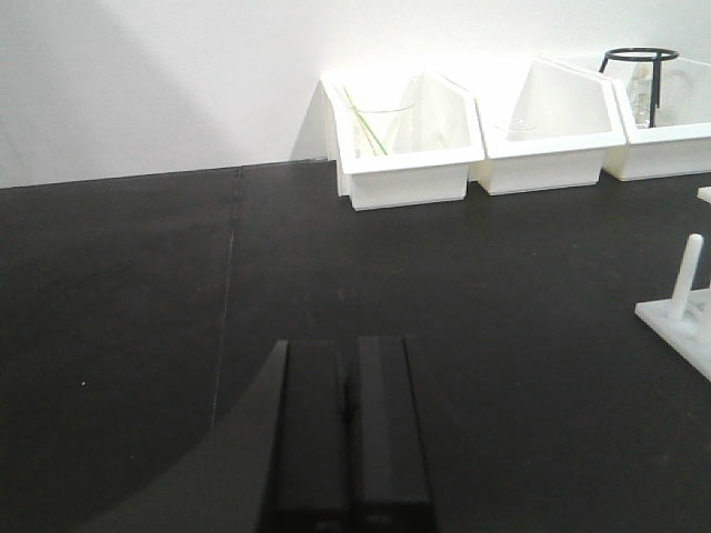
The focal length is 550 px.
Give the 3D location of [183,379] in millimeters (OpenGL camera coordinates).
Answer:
(-113, -99, -390)

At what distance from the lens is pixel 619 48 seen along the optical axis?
803 millimetres

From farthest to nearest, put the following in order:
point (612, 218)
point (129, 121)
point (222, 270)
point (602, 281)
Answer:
point (129, 121) → point (612, 218) → point (222, 270) → point (602, 281)

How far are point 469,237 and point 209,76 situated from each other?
42.7 cm

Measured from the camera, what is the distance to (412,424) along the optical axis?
0.283 feet

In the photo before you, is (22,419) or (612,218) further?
(612,218)

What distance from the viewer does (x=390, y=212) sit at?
0.618 m

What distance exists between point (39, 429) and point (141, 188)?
44.1 cm

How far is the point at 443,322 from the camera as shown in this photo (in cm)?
43.0

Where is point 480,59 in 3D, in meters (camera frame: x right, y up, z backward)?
(0.196, 0.259, -0.781)

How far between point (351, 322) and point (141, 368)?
16.1cm

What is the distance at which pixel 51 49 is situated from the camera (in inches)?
27.81

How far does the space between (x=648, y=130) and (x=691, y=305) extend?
0.280 m

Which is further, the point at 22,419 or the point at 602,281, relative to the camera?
the point at 602,281

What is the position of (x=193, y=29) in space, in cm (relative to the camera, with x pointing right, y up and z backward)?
(-19.4, 27.7, -71.8)

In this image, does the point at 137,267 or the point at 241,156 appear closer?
the point at 137,267

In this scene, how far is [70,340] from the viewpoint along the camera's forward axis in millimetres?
439

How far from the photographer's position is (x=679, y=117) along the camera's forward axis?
724 mm

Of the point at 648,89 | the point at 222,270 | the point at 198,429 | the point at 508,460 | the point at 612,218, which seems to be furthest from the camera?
the point at 648,89

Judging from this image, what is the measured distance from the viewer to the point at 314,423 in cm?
8.8

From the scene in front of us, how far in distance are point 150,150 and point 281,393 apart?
75.2 centimetres

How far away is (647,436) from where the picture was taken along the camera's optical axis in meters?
0.320

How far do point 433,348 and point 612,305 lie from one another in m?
0.154
